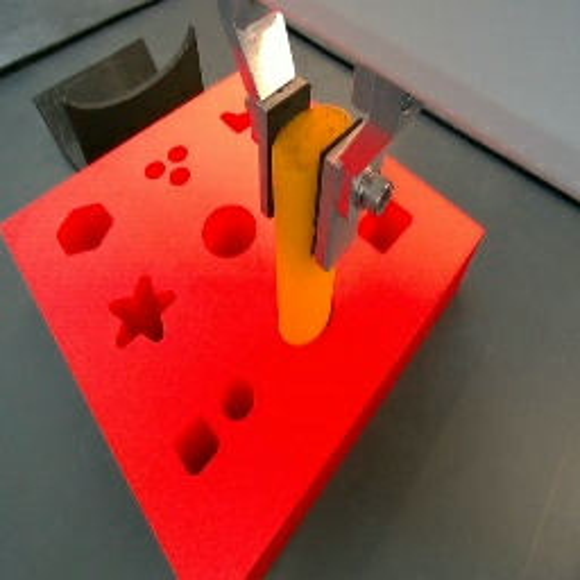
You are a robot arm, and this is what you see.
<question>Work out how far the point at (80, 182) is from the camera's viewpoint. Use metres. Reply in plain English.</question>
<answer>In this image, the depth of the point at (80, 182) is roughly 0.249 metres.</answer>
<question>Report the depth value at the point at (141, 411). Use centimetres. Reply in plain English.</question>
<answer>Measured from the camera, the point at (141, 411) is 17.4 centimetres away.</answer>
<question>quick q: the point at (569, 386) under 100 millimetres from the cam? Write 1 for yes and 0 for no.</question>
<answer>0</answer>
